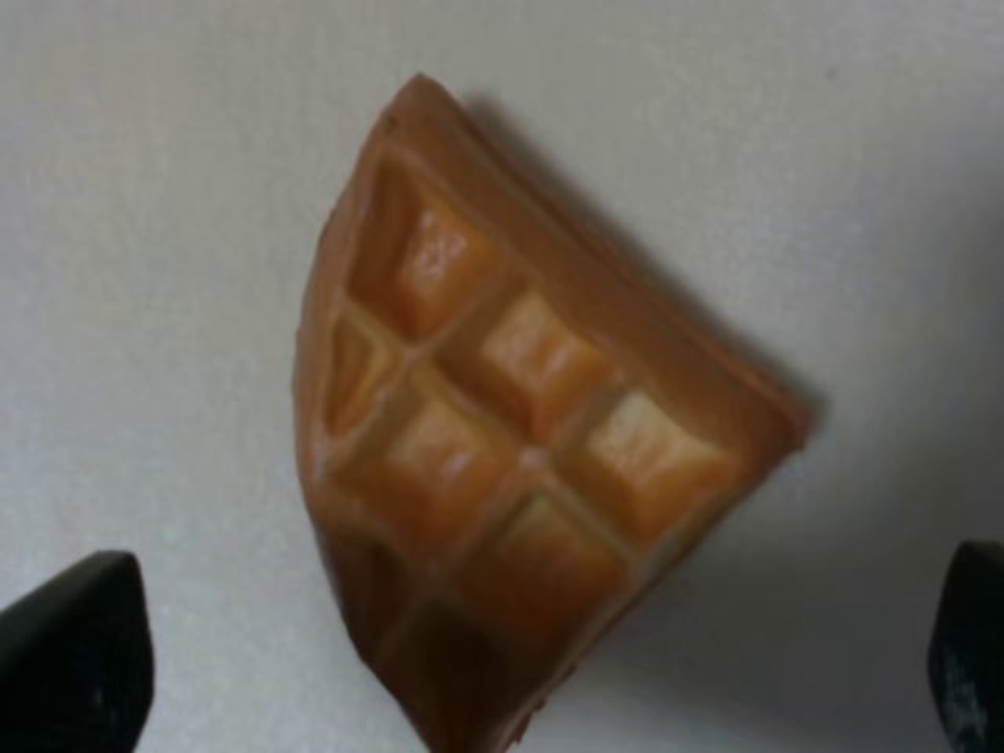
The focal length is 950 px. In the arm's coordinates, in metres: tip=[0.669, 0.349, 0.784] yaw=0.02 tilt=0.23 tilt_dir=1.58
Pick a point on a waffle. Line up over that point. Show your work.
Waffle: at (524, 432)
Spot straight below the gripper: (532, 552)
Gap right in the image ≈ -0.002 m
Gap up in the image ≈ 0.019 m
Image right, in the arm's axes = (cos(yaw), sin(yaw)) = (cos(0.02), sin(0.02)) = (1.000, 0.020)
Image up, in the arm's axes = (-sin(yaw), cos(yaw)) = (-0.020, 1.000)
Move = gap right · image right + gap up · image up = -0.002 · (1.000, 0.020) + 0.019 · (-0.020, 1.000) = (-0.002, 0.019) m
Target = tip + move = (0.669, 0.349) + (-0.002, 0.019) = (0.667, 0.368) m
Length of the move = √((-0.002)² + 0.019²) = 0.019 m
Lined up already (within 0.02 m)? 0.019 < 0.02, so yes
